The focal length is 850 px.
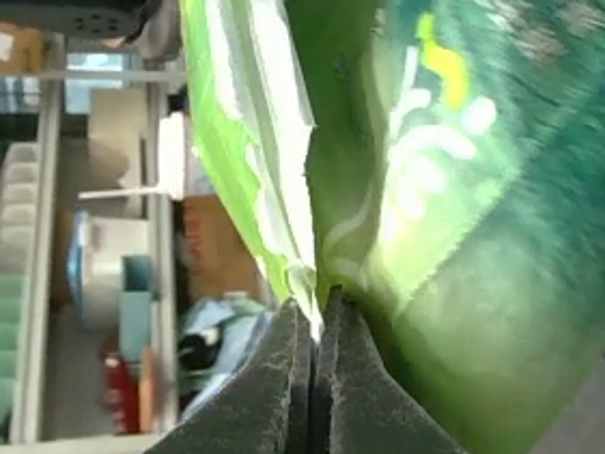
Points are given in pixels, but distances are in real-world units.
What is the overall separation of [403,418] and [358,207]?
4.6cm

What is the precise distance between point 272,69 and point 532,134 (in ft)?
0.13

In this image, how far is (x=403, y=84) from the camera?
126mm

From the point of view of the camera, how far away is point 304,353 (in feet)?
0.37

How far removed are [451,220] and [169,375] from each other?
207.5 centimetres

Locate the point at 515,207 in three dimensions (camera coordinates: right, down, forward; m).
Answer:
(0.030, -0.003, 0.117)

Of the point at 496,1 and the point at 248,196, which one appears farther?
the point at 248,196

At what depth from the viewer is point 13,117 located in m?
2.81

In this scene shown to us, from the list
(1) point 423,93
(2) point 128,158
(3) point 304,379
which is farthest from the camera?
(2) point 128,158

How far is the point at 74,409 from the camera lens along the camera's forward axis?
221.3 cm

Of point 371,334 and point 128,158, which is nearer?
point 371,334

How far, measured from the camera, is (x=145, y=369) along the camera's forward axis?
212.7 centimetres

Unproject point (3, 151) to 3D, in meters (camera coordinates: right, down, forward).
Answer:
(-0.937, -0.239, 2.718)

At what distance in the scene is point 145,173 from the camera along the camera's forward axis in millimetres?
2590

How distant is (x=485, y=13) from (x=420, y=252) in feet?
0.12

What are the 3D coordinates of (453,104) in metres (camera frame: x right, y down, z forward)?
(0.022, -0.018, 0.121)

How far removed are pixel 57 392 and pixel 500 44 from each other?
226.5 cm

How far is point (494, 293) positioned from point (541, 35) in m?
0.04

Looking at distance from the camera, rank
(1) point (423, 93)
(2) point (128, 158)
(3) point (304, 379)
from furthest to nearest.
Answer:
(2) point (128, 158), (1) point (423, 93), (3) point (304, 379)

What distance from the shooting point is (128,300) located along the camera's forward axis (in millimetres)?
2242

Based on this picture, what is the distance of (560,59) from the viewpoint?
4.60 inches

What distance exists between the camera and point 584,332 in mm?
116

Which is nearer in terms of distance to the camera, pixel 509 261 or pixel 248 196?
pixel 509 261
